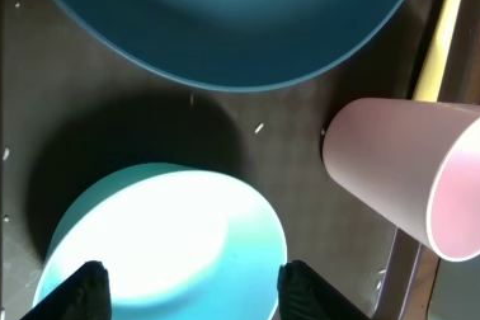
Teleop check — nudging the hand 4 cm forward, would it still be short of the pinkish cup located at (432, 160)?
yes

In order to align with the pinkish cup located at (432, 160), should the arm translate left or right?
right

